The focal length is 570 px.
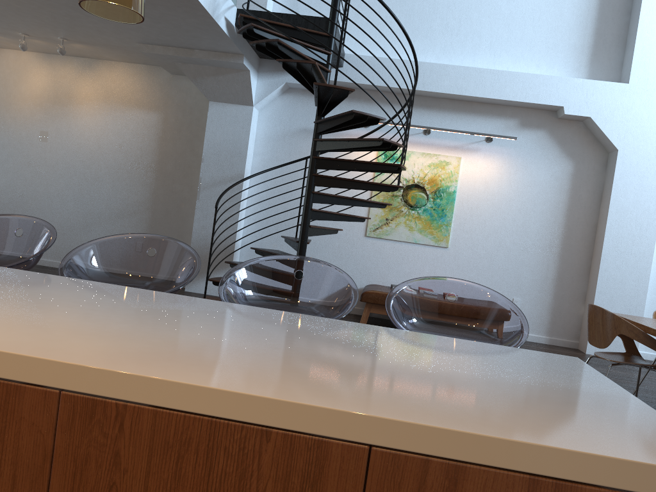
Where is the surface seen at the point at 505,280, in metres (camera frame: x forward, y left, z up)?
(7.43, -2.33, -0.45)

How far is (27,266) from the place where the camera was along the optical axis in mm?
2268

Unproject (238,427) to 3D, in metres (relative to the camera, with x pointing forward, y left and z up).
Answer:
(0.98, 0.15, -0.31)

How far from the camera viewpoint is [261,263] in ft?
7.66

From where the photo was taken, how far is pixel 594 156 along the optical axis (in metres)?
7.27

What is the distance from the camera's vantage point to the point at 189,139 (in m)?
7.85

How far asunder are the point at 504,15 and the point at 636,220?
3083 mm

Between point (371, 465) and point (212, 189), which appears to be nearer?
point (371, 465)

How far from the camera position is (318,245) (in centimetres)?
769

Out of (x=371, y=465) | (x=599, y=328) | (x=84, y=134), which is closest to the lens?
(x=371, y=465)

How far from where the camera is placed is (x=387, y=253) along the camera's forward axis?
299 inches

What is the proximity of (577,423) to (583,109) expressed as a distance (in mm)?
6788

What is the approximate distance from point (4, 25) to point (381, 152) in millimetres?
4885

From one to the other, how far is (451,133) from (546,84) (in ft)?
4.19

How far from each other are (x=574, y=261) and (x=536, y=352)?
6105 millimetres

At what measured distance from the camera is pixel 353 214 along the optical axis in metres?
7.63

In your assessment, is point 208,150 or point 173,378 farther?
point 208,150

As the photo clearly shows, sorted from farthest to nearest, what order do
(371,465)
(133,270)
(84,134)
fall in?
(84,134)
(133,270)
(371,465)

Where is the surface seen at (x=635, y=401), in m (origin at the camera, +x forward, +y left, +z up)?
(1.31, -0.71, -0.36)

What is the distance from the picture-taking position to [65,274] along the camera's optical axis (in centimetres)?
213

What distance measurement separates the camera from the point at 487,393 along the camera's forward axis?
120 centimetres

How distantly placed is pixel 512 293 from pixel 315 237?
2690 millimetres

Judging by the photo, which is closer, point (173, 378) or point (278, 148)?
point (173, 378)
